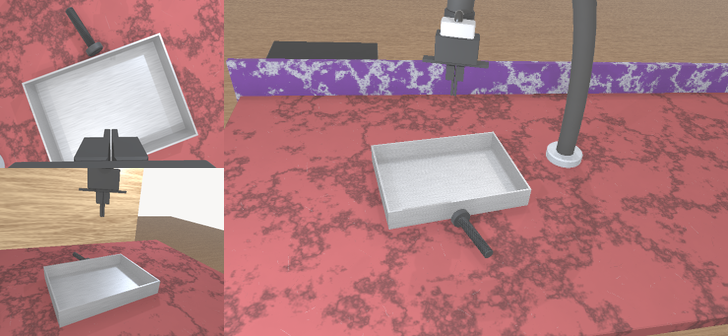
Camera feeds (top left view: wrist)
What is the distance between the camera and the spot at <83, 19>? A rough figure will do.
About 14 inches.

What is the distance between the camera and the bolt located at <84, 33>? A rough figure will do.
About 13 inches.

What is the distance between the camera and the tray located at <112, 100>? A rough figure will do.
About 14 inches.

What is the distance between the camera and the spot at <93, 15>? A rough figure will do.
About 14 inches.

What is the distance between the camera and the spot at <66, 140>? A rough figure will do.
About 14 inches.

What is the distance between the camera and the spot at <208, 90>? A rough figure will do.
About 14 inches.

